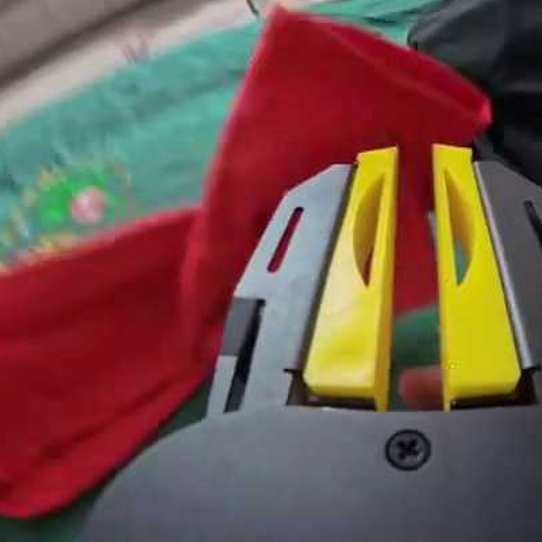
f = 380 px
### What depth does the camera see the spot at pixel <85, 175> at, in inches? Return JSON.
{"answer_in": 26.0}

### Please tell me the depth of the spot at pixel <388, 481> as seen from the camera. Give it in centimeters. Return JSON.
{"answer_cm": 4.9}

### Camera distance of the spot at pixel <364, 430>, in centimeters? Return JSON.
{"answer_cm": 5.5}

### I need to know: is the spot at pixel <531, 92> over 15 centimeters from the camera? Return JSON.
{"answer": true}

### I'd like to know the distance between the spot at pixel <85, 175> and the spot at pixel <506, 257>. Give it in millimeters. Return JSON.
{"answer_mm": 720}

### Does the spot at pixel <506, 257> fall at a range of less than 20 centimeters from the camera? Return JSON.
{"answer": true}

